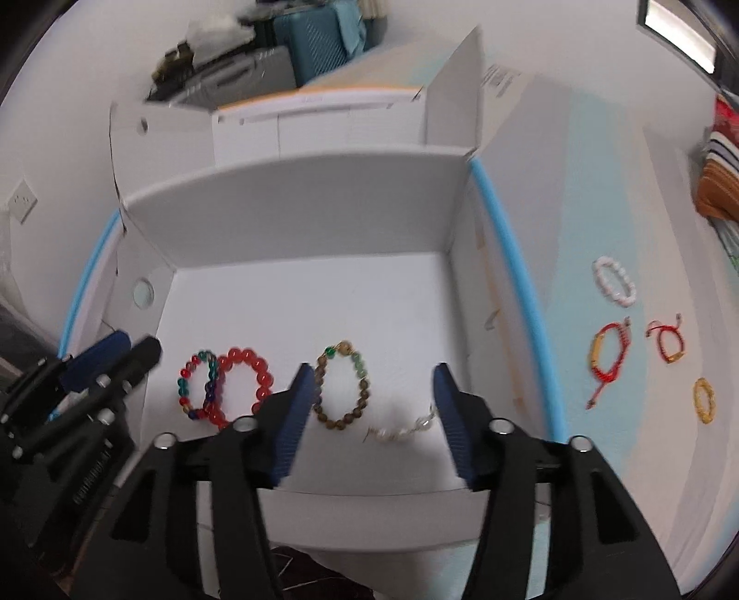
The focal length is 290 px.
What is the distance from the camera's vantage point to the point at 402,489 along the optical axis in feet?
0.59

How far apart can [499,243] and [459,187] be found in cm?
8.5

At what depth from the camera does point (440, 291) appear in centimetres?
26.2

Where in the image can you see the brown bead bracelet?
(342,393)

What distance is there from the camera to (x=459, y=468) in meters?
0.07

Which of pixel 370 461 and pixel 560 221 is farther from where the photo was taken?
pixel 560 221

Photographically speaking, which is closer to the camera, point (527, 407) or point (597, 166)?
point (527, 407)

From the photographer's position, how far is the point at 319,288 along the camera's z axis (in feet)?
0.88

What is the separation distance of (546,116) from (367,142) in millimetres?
506

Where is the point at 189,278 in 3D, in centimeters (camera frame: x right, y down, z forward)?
(-22.0, -2.7, 28.1)

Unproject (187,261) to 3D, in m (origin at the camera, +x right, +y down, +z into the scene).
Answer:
(-0.221, -0.046, 0.275)

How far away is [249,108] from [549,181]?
0.49 m

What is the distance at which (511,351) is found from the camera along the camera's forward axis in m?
0.14

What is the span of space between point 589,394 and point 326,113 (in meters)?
0.48

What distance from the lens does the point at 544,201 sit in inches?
13.21

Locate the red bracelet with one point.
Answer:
[245, 388]

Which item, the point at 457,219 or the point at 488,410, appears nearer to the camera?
the point at 488,410

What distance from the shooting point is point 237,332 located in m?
0.25

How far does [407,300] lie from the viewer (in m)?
0.26

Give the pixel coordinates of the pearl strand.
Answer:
[405,433]

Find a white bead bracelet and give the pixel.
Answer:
(614, 282)
